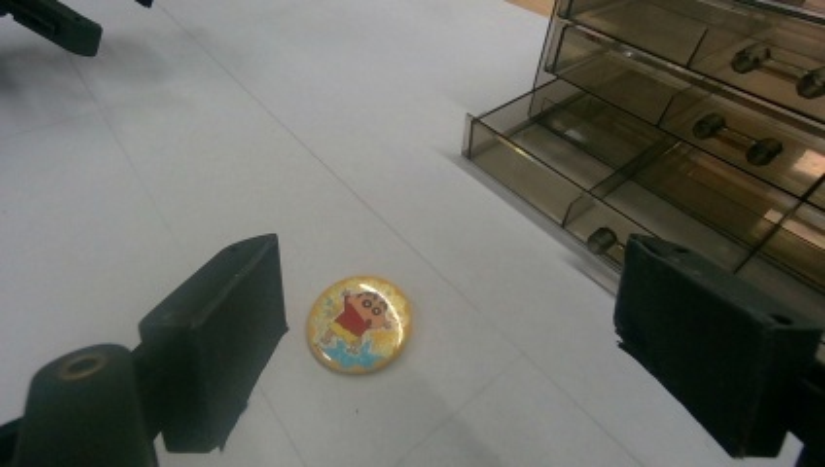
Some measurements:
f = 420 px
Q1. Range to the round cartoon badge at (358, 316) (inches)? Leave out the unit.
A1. 6.9

